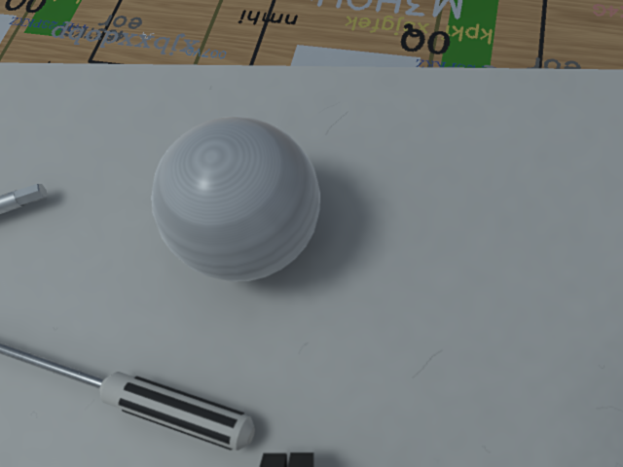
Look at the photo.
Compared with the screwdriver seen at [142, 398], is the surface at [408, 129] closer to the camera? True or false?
false
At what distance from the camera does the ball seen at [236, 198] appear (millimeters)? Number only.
155
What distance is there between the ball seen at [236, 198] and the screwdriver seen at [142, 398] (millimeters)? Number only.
77
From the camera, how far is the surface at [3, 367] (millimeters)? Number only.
202
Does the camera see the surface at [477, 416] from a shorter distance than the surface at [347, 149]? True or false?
true
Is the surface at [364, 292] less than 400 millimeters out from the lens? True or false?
true
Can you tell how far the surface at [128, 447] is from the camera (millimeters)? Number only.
183
